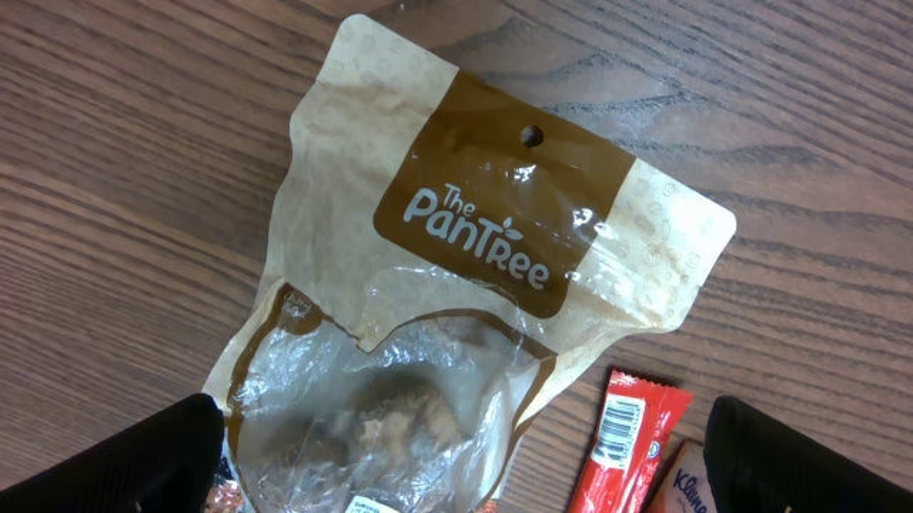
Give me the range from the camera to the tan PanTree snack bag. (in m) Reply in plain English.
In camera coordinates, the tan PanTree snack bag has a depth of 0.154 metres.
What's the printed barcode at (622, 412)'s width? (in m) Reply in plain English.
The true width of the printed barcode at (622, 412) is 0.015 metres.
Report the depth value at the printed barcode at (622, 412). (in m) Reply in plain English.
The printed barcode at (622, 412) lies at roughly 0.189 metres from the camera.
